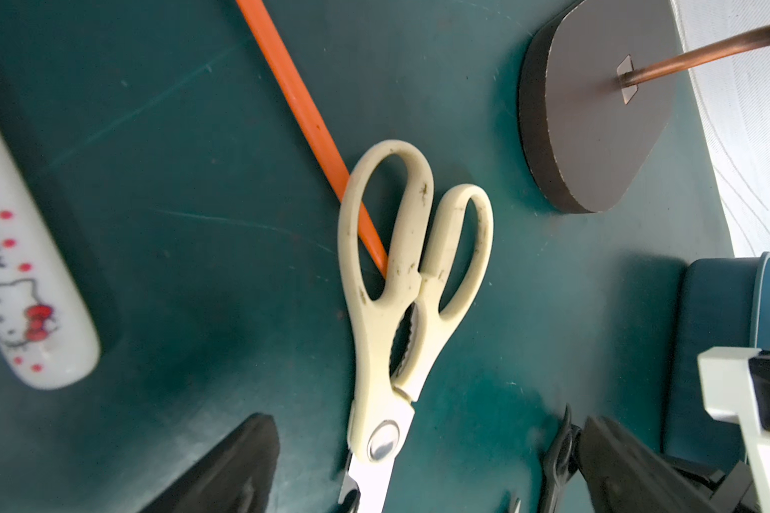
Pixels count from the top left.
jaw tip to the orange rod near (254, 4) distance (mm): 134
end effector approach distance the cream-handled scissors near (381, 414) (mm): 27
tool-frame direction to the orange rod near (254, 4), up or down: up
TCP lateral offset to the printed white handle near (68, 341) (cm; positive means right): -8.7
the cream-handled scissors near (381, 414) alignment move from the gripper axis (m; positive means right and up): (-0.019, -0.026)
